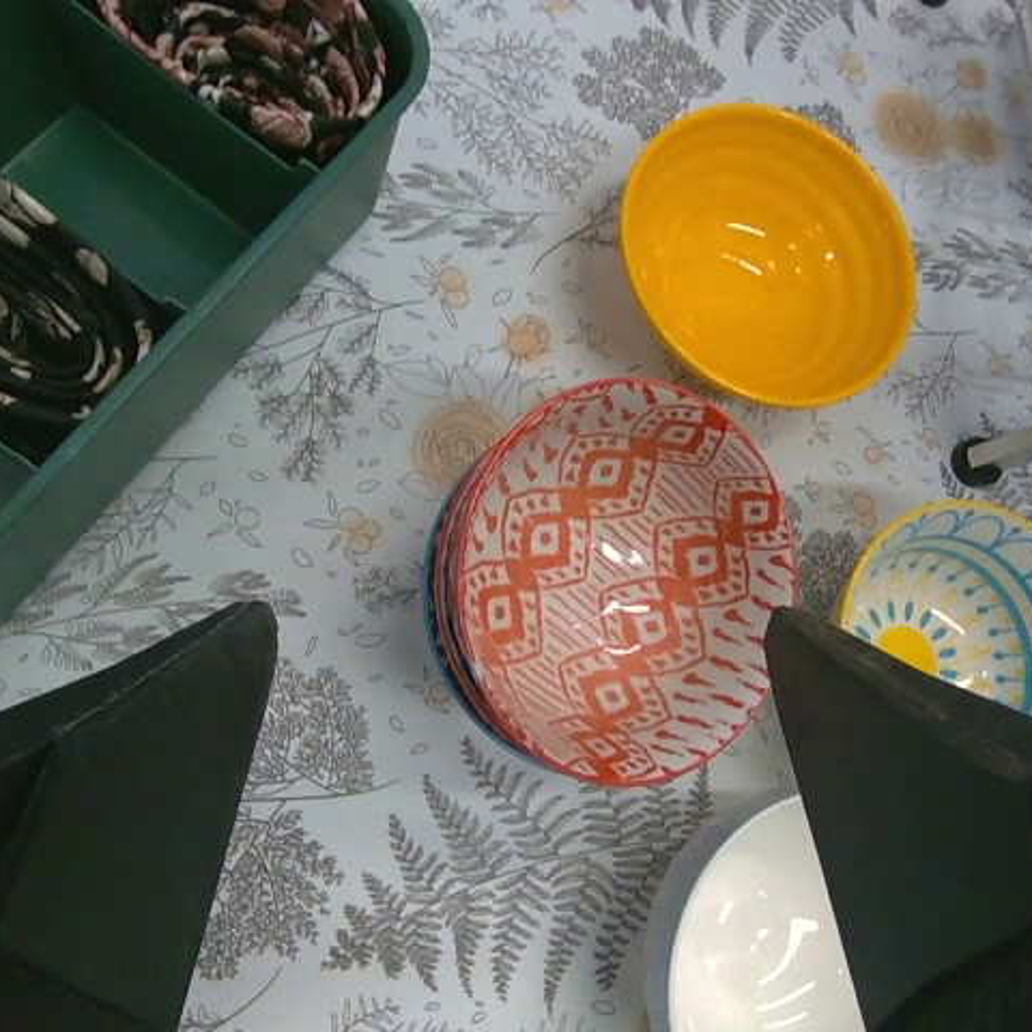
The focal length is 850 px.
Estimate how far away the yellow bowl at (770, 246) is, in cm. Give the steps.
True span ≈ 12.6 cm
Opposite edges: (652, 140), (885, 373)
Apparent span = √((885 - 652)² + (373 - 140)²) = 330 px
Distance from the camera = focal length × true span / apparent span = 850 × 12.6 / 330 = 32.5 cm
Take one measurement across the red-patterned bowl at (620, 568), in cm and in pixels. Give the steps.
True span ≈ 11.4 cm
Opposite edges: (554, 768), (664, 386)
Apparent span = √((664 - 554)² + (768 - 386)²) = 398 px
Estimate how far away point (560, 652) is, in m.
0.28
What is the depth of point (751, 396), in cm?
30.8
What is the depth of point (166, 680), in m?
0.11
